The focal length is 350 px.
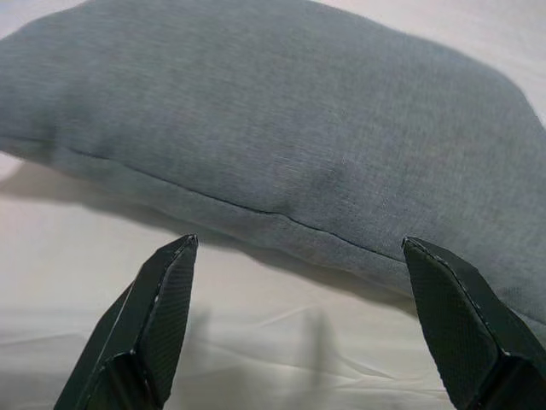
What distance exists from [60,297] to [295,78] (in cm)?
18.9

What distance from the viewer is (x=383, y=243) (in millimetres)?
170

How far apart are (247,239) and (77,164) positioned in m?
0.106

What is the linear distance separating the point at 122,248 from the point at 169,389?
0.168 metres

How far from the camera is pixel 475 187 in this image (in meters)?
0.164

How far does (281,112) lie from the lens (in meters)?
0.165

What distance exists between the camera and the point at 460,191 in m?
0.162

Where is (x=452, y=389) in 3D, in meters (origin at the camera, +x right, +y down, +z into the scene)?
(0.042, 0.044, 0.081)

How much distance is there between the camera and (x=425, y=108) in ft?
0.572

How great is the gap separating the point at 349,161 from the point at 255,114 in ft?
0.161

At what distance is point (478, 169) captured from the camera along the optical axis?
16.7 centimetres

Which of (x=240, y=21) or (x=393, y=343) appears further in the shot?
(x=393, y=343)

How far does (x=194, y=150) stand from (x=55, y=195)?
0.152 m

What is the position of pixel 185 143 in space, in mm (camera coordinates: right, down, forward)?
(-42, -28, 168)

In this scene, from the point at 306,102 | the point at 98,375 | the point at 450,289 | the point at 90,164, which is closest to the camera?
the point at 98,375

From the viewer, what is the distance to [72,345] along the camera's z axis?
0.681 feet

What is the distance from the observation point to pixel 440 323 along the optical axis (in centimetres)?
8.7

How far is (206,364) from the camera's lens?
21.8 cm

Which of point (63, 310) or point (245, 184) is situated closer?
point (245, 184)

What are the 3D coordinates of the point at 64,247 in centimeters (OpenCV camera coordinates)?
(-13.7, 3.1, 23.0)

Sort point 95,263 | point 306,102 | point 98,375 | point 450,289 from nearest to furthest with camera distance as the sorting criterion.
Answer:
point 98,375 → point 450,289 → point 306,102 → point 95,263

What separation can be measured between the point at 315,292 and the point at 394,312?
53mm

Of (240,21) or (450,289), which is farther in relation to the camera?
(240,21)
